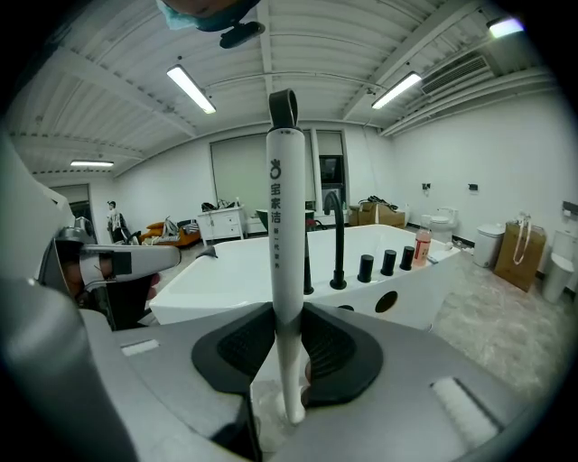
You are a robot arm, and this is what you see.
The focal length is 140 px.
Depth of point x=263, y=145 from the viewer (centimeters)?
290.6 cm
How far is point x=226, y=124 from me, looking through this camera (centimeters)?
238.1 cm
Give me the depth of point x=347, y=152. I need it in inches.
112.2 in
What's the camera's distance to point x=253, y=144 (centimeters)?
287.7 cm
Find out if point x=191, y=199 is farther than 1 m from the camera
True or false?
true
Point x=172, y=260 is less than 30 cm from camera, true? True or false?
true
